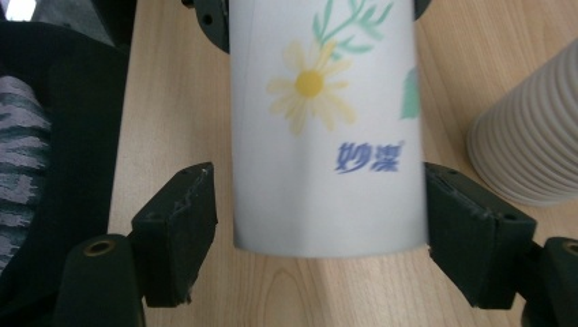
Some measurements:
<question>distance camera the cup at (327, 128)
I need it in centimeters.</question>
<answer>Roughly 8.9 cm.</answer>
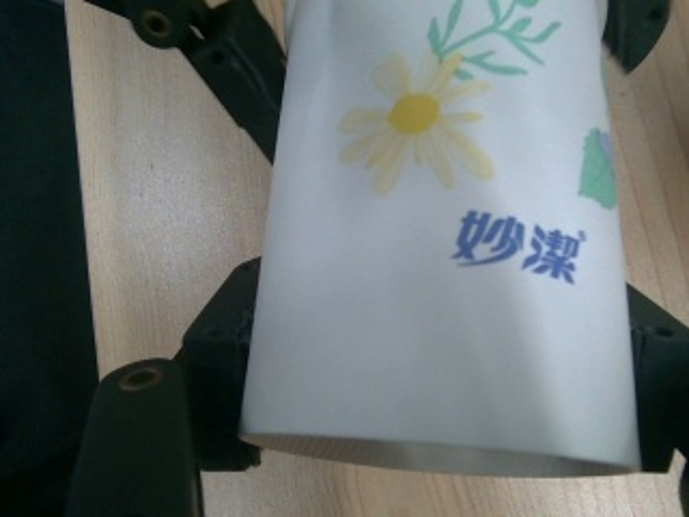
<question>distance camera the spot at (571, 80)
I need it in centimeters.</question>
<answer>Roughly 6.0 cm.</answer>
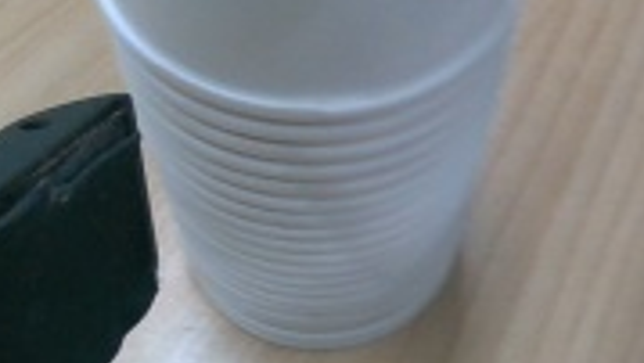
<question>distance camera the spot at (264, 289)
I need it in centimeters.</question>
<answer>Roughly 17.4 cm.</answer>
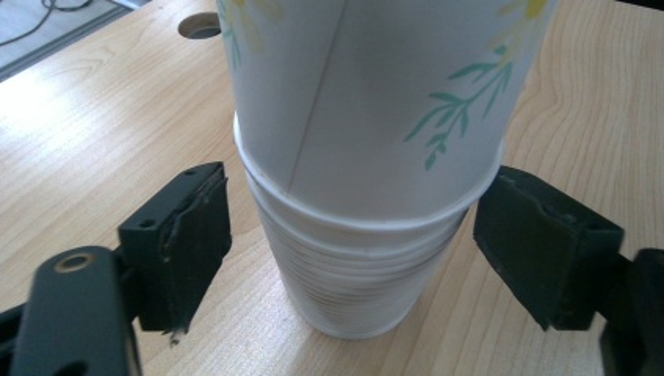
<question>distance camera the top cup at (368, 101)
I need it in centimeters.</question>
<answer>Roughly 5.4 cm.</answer>
